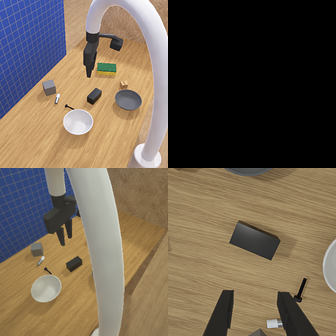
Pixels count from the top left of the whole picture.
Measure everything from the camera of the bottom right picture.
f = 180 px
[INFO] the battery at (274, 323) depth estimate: 31.2 cm
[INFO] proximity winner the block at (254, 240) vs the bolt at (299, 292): the block
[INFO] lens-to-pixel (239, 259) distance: 29.5 cm
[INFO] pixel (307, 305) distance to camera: 31.6 cm
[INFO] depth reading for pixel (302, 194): 26.6 cm
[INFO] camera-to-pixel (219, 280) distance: 30.6 cm
